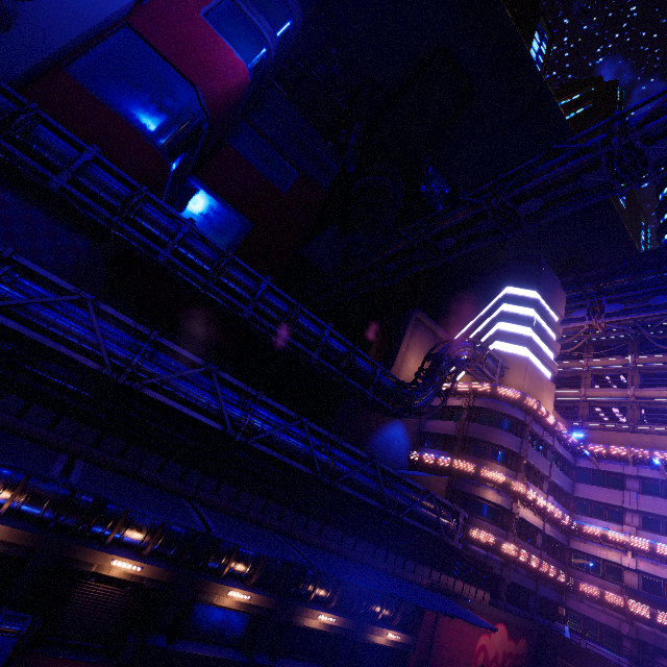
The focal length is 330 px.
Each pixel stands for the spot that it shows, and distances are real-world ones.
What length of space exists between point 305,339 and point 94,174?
13590 millimetres

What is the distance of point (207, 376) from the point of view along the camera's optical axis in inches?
630

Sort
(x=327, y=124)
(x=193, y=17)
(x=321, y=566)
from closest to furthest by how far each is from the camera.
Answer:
1. (x=321, y=566)
2. (x=193, y=17)
3. (x=327, y=124)

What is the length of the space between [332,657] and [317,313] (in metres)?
36.8

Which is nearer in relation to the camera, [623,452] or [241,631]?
[241,631]

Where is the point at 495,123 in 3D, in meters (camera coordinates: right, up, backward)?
(27.44, 35.56, -56.47)

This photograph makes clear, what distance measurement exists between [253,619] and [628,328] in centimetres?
4930

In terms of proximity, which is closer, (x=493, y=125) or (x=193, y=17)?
(x=193, y=17)

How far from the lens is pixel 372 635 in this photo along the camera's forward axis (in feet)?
59.6

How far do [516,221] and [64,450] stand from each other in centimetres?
2288

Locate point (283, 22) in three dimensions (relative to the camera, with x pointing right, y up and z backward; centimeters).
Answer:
(-401, 2523, -2705)

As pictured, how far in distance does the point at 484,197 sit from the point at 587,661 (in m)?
32.6

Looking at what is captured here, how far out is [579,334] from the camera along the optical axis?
44.4 m

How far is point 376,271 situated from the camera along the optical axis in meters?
28.7

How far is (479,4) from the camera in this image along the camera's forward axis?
4822 cm

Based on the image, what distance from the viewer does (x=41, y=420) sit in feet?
38.9

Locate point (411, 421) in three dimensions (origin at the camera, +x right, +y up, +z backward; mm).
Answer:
(8076, -9160, -34688)

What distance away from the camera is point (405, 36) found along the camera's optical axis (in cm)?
5134

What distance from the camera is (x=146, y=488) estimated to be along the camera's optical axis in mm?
11820

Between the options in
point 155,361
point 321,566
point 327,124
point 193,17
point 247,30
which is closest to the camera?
point 321,566

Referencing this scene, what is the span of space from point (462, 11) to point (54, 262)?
61717 millimetres

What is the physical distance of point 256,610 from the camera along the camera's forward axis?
15016mm

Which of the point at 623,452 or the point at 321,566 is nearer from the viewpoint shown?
the point at 321,566
